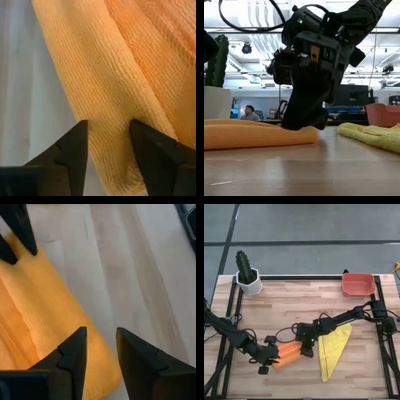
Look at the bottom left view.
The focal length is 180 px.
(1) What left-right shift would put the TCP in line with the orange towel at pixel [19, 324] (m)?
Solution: Around 0.080 m left.
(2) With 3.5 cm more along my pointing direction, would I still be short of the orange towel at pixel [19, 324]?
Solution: yes
